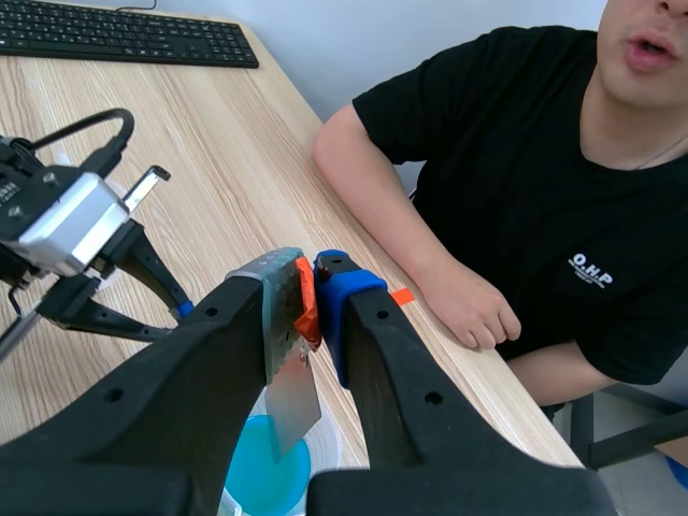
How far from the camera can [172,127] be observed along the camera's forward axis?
576mm

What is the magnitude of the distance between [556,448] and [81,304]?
502 millimetres

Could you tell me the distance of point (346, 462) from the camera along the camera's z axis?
393mm

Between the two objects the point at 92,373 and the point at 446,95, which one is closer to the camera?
the point at 92,373

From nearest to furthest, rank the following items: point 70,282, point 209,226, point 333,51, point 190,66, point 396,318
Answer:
point 396,318, point 70,282, point 209,226, point 190,66, point 333,51

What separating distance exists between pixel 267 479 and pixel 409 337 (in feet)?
1.053

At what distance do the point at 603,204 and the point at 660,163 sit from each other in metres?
0.071

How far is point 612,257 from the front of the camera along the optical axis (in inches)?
20.57

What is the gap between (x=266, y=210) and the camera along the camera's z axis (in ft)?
1.795

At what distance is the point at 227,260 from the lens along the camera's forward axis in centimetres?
47.9

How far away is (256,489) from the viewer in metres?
0.335

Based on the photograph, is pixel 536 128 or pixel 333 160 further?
pixel 333 160

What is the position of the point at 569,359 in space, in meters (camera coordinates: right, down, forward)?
(0.325, 0.154, 0.624)

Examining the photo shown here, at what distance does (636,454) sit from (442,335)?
0.985 metres

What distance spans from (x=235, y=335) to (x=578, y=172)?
52.9cm

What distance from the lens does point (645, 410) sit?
151.2 cm

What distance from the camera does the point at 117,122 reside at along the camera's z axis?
0.544 meters

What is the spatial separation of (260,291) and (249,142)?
22.00 inches

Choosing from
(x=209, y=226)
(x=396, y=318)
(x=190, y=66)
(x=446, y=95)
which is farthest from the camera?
(x=190, y=66)

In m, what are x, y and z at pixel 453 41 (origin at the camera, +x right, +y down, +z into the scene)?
(0.191, -0.403, 0.783)

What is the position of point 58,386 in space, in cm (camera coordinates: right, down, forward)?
(-24.4, 10.8, 34.5)

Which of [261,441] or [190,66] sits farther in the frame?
[190,66]

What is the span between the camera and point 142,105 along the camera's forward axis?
580 mm
